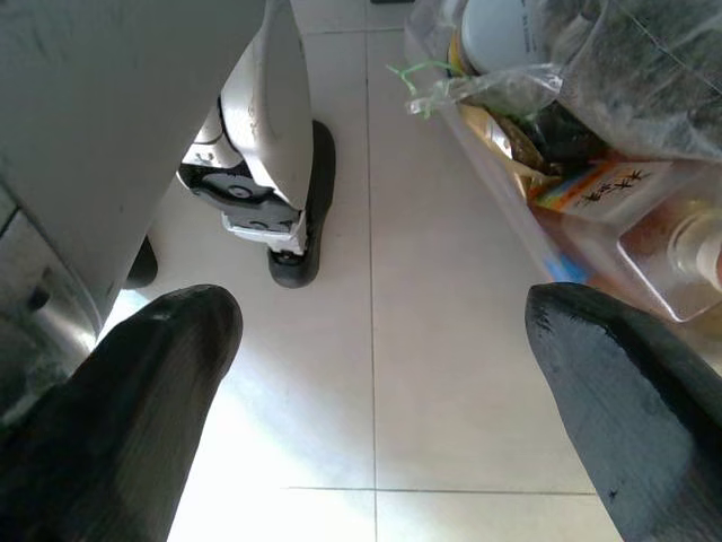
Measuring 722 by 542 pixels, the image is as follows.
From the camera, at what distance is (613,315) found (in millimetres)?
75

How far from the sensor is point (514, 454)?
58.4cm

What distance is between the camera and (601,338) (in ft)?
0.24

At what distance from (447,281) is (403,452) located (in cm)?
23.7

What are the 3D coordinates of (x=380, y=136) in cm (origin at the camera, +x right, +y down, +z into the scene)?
(2.3, -15.4, 54.3)

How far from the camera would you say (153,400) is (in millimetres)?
64

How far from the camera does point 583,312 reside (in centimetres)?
8.0

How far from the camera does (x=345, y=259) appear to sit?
0.58m

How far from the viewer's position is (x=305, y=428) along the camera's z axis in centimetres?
61.5

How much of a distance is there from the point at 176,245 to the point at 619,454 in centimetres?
58.9

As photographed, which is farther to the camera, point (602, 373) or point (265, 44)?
point (265, 44)

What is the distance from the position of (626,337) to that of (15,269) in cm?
10.7

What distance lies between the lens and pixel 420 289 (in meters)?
0.57

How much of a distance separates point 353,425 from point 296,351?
0.409 ft

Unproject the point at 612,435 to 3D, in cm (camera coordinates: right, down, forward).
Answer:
(4.0, 2.7, 7.3)

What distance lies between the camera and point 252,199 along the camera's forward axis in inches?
11.95

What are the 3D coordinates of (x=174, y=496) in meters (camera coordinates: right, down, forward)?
(-0.031, 0.038, 0.075)

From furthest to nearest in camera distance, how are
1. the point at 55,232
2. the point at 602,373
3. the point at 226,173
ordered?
the point at 226,173 > the point at 55,232 > the point at 602,373

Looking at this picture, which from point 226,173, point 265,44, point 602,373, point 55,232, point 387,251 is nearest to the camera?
point 602,373

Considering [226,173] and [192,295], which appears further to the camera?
[226,173]

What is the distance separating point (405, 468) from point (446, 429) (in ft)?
0.26

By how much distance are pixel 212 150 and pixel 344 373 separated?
0.41 metres
